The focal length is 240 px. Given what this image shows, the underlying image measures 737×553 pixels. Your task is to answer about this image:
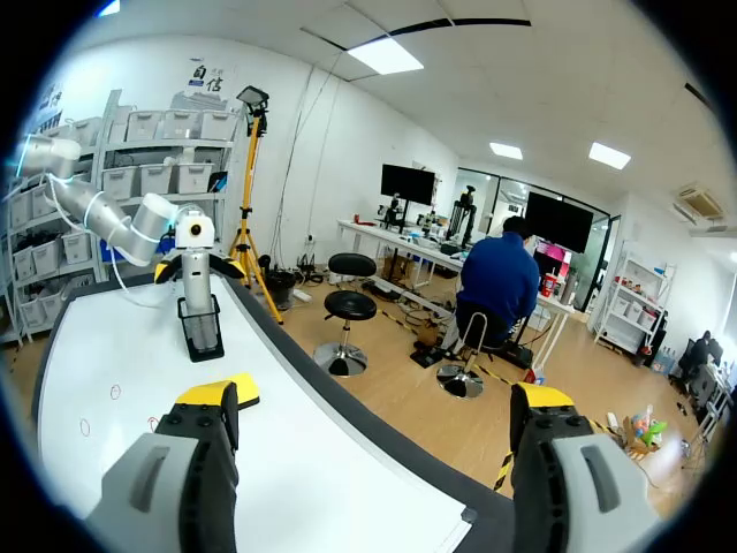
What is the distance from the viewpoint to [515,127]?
2.530 meters

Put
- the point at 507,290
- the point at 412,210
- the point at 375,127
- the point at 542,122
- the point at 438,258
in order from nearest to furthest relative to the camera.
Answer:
the point at 507,290
the point at 438,258
the point at 542,122
the point at 375,127
the point at 412,210

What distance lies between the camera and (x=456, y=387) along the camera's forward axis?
4.925ft

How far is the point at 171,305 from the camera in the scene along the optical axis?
45.7cm

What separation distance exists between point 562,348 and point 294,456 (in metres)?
3.230

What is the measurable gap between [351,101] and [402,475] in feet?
11.737

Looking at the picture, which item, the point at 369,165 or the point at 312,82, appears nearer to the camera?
the point at 312,82

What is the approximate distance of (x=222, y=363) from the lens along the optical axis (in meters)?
0.360

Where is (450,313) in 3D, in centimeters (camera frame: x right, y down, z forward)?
(72.4, 30.2, 221.5)

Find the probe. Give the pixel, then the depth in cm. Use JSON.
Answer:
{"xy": [196, 271], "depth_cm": 31.4}

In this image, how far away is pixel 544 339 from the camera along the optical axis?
243.8 cm

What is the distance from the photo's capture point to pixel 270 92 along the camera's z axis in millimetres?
1815

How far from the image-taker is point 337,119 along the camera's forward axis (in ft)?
8.491

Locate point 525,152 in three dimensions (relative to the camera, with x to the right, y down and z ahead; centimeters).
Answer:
(272.2, -232.9, 329.2)

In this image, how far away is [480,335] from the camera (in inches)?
51.22

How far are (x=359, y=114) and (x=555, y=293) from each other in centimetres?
315.4

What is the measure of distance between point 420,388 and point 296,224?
2.308m

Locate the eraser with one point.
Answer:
(240,389)

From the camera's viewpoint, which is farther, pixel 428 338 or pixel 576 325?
pixel 576 325
